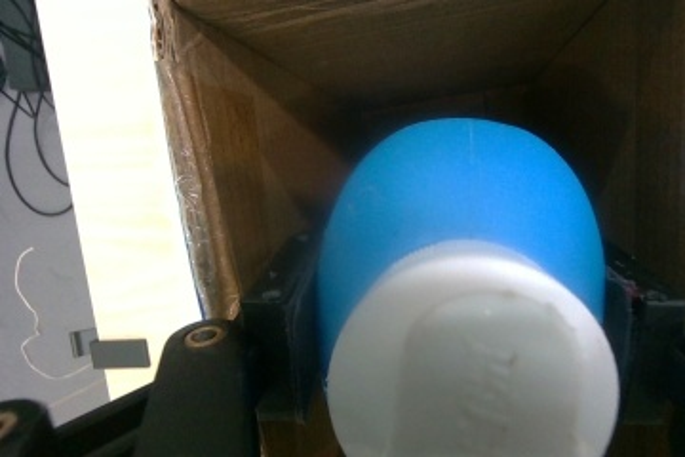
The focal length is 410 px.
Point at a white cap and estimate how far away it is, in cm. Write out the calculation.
Pixel: (472, 374)
Opposite edges: (335, 349), (609, 349)
Size in pixels = 609 − 335 = 274 px
Actual size ≈ 3.9 cm
Distance = focal length × actual size ÷ size in pixels = 410 × 3.9 ÷ 274 = 5.8 cm
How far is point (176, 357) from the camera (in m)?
0.063
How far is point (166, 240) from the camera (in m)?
0.271
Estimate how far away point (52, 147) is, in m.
0.950
